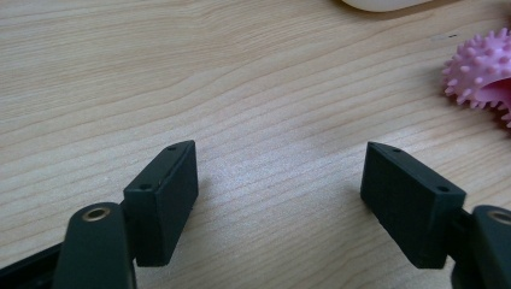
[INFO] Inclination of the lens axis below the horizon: 61 deg
